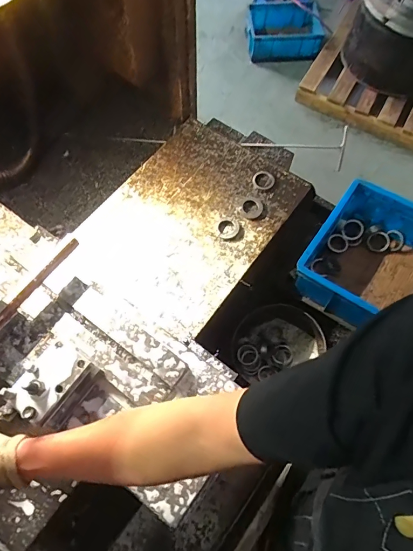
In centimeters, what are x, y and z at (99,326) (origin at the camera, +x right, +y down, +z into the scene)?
(-16.4, 7.9, 58.7)

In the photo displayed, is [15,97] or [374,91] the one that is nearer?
[15,97]

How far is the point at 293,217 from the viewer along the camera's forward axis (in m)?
0.911

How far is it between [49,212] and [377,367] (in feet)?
3.137

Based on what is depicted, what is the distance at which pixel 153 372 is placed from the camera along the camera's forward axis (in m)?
0.567

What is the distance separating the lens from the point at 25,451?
438 mm

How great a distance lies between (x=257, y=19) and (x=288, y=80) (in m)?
0.360

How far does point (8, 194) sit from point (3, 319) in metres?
0.530

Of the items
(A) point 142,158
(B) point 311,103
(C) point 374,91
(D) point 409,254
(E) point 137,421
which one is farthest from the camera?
(B) point 311,103

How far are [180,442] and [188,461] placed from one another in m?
0.021

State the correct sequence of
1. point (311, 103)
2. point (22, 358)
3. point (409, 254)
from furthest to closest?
point (311, 103) → point (409, 254) → point (22, 358)

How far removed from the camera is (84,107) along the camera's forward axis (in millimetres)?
982

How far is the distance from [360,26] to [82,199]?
53.64 inches

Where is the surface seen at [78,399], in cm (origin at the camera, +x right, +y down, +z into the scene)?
(-18.3, 17.7, 54.6)

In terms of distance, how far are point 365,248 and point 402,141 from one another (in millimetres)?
1125

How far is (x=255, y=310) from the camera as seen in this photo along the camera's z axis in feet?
2.764

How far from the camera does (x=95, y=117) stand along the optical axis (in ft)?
3.299

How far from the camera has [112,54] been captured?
32.24 inches

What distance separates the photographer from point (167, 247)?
73.5 cm

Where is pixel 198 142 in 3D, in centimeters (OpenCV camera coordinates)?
(-1.7, -28.8, 82.3)

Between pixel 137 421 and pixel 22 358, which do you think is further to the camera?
pixel 22 358

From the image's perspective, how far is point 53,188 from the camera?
3.338 ft

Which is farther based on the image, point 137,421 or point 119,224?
point 119,224
